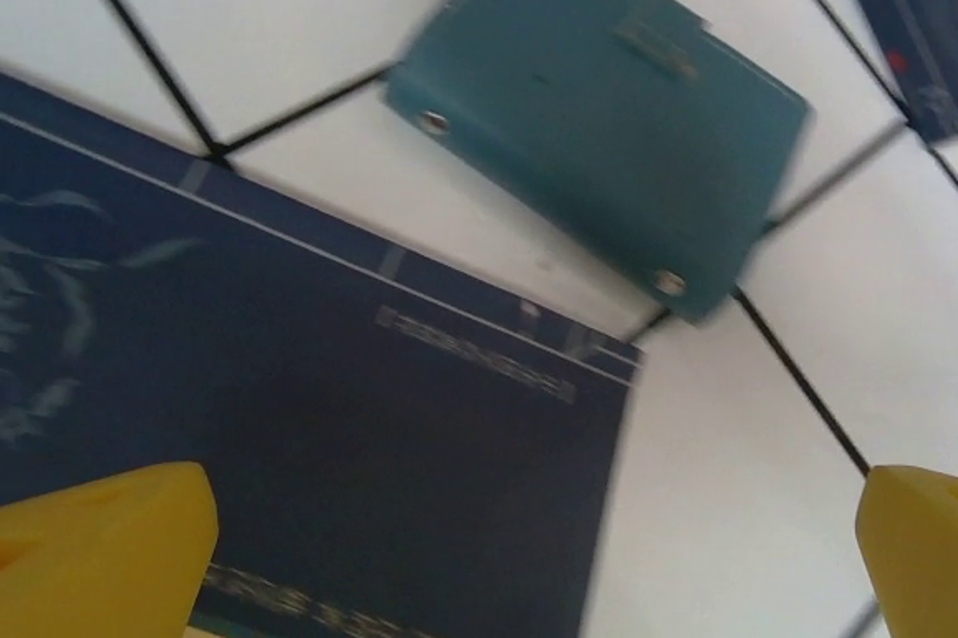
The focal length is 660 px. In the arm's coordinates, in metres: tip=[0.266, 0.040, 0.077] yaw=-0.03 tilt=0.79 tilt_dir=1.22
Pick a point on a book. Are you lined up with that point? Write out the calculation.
Book: at (400, 426)
Where the gripper would land if it went straight down: (459, 478)
Offset right in the picture: about -0.013 m
Offset up in the picture: about 0.011 m
Picture right, in the arm's axes = (cos(yaw), sin(yaw)) = (cos(-0.03), sin(-0.03)) = (1.000, -0.030)
Picture up, in the arm's axes = (-sin(yaw), cos(yaw)) = (0.030, 1.000)
Move = offset right * picture right + offset up * picture up = -0.013 * (1.000, -0.030) + 0.011 * (0.030, 1.000) = (-0.013, 0.011) m
Target = tip + move = (0.266, 0.040) + (-0.013, 0.011) = (0.253, 0.051) m
Length of the move = sqrt((-0.013)^2 + 0.011^2) = 0.017 m
Lined up (within 0.02 m)? 0.017 < 0.02, so yes
